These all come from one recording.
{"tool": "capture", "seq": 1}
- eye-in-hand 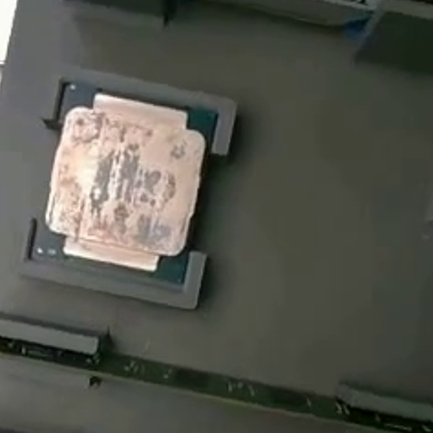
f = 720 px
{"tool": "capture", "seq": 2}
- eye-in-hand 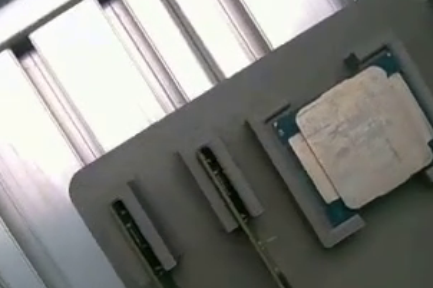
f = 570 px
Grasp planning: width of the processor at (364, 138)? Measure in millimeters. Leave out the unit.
52
